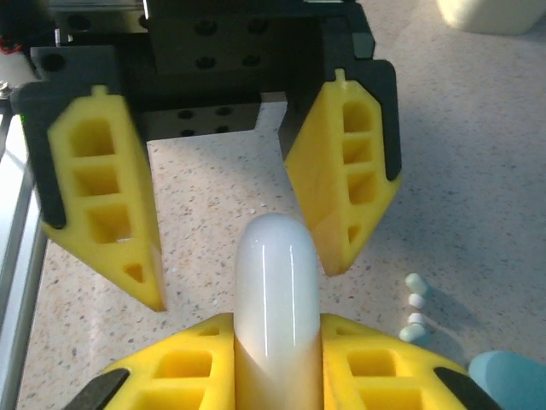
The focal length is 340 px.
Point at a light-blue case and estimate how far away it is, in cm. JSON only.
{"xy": [512, 380], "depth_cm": 22.8}
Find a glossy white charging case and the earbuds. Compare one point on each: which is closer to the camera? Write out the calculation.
Glossy white charging case: at (275, 273), depth ≈ 7.7 cm
Earbuds: at (415, 320), depth ≈ 25.5 cm
Compare the depths: 7.7 < 25.5
Closer: glossy white charging case
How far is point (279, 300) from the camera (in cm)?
7.5
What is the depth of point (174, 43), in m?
0.104
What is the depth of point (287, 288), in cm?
7.6
